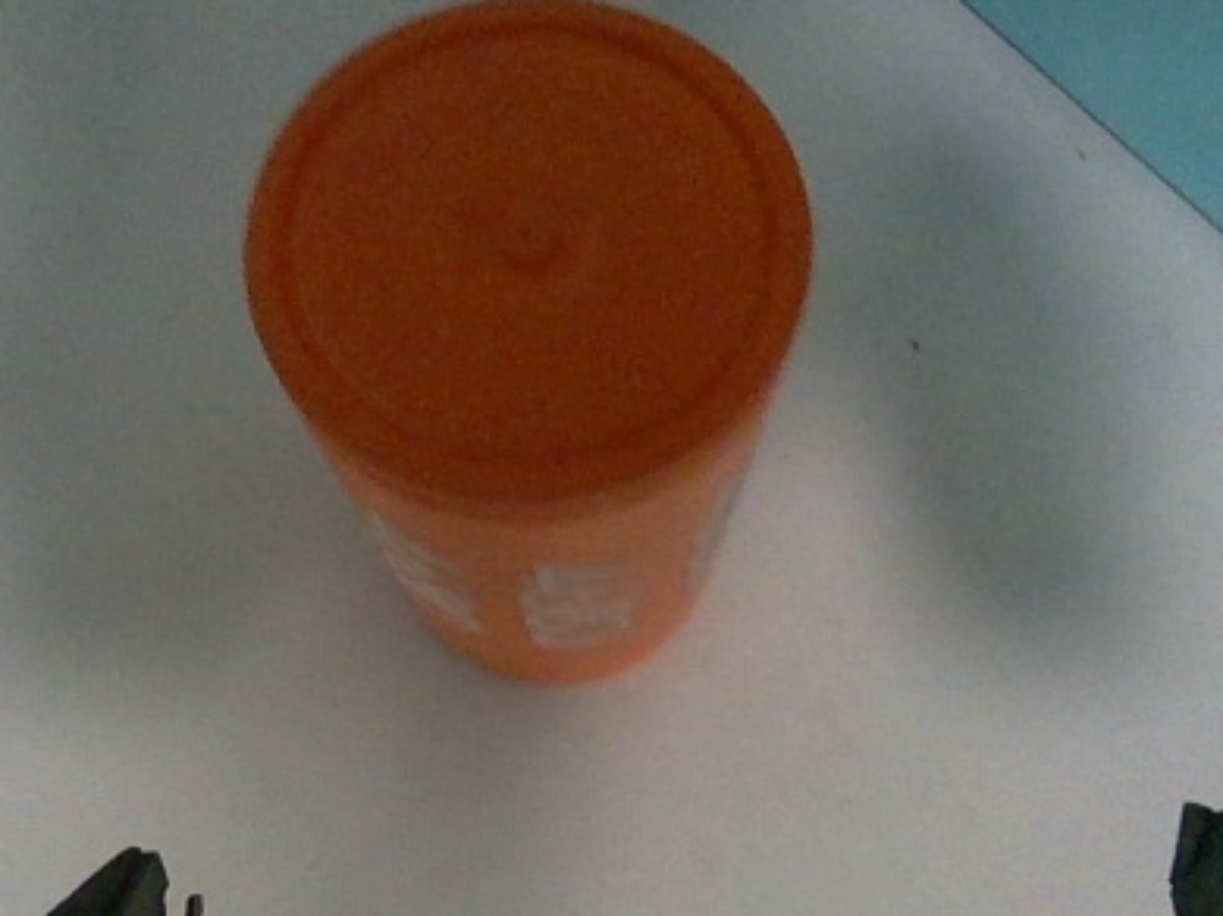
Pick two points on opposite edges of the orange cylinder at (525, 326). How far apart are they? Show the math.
Actual span ~ 4.4 cm
Edge pixels: (248, 229), (760, 410)
Span in the image = sqrt((760 - 248)**2 + (410 - 229)**2) = 543 px
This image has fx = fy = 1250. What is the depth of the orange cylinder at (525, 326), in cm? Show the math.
Distance from the camera = focal length * actual span / span in the image = 1250 * 4.4 / 543 = 10.1 cm
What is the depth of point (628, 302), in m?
0.099
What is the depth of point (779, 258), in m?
0.100
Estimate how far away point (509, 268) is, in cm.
10.0
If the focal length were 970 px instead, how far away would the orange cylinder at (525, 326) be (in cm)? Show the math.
Distance from the camera = focal length * actual span / span in the image = 970 * 4.4 / 543 = 7.9 cm
